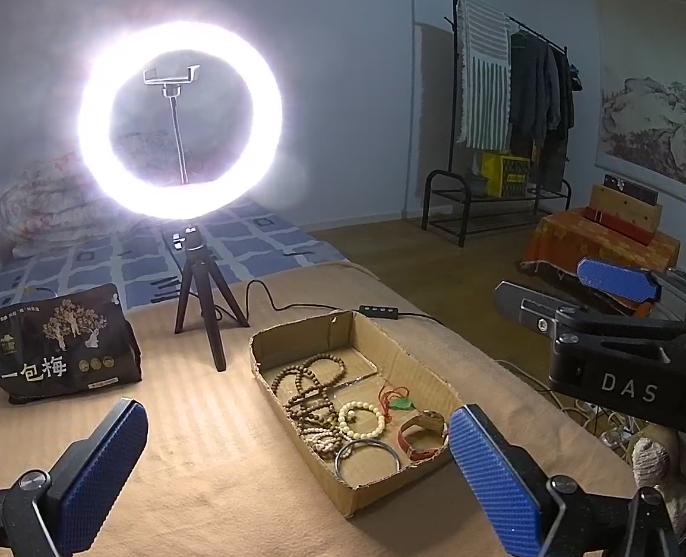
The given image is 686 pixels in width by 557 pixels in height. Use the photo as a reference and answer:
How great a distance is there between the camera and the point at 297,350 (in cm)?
50.3

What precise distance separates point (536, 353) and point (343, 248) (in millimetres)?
1068

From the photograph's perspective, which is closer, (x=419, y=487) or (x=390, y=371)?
(x=419, y=487)

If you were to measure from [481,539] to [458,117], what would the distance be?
2.001 m

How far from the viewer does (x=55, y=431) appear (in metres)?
0.328

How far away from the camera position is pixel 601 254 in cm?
132.0

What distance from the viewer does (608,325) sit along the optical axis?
4.13 inches

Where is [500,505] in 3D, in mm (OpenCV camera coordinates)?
(43, 57, 76)

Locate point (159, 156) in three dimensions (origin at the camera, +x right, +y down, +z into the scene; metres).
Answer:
(-0.571, -0.400, 1.016)

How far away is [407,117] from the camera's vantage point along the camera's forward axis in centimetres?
209.4

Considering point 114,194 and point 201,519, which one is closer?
point 201,519

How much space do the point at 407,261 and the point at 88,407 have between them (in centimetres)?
151.5

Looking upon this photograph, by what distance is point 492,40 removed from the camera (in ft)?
5.599

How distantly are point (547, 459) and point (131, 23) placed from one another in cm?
191.1

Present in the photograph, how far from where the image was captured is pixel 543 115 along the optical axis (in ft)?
6.137

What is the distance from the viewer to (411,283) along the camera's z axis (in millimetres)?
1530

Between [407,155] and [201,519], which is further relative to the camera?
[407,155]
